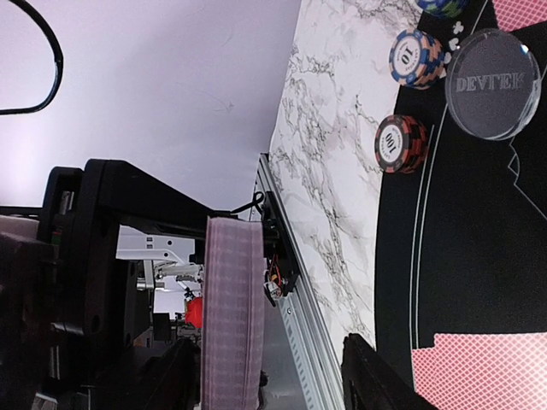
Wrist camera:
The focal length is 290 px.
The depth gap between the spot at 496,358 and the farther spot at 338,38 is 185 mm.
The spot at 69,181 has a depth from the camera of 102 mm.
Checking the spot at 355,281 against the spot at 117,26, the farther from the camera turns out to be the spot at 117,26.
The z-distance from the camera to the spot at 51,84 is 446 mm.
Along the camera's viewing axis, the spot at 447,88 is 140 mm out.
